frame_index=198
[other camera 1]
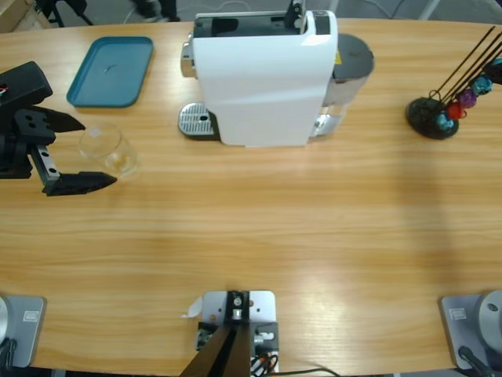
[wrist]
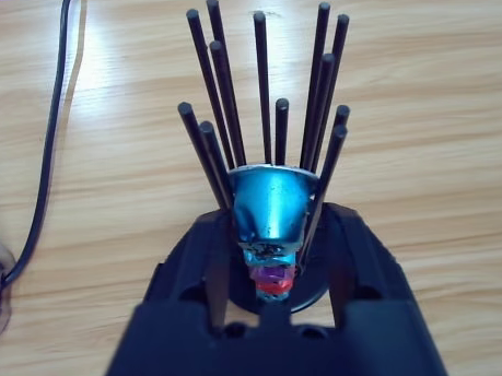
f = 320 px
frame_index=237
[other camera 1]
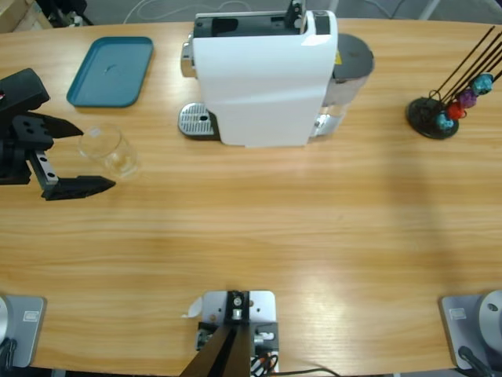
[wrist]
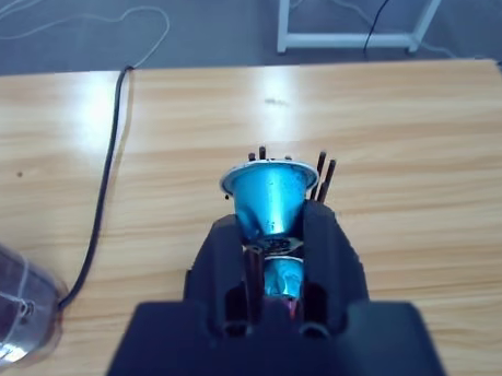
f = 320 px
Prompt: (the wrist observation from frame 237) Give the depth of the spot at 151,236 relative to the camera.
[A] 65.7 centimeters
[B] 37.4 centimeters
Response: B

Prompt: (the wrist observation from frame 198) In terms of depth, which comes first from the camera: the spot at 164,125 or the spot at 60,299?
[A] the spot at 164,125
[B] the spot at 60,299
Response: B

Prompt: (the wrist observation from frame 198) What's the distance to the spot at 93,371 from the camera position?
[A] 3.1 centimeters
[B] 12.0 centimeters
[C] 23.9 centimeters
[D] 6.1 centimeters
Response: C

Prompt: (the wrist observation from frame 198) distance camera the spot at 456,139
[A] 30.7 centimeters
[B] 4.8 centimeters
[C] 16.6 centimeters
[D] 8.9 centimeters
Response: A

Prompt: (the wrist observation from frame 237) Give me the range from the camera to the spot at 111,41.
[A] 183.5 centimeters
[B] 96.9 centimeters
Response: A

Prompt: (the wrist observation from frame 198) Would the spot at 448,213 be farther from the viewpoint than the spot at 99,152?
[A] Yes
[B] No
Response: B

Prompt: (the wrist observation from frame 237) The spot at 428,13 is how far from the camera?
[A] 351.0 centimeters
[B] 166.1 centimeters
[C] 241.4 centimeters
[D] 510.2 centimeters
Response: B

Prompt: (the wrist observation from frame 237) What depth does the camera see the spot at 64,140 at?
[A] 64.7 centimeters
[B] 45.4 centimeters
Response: B

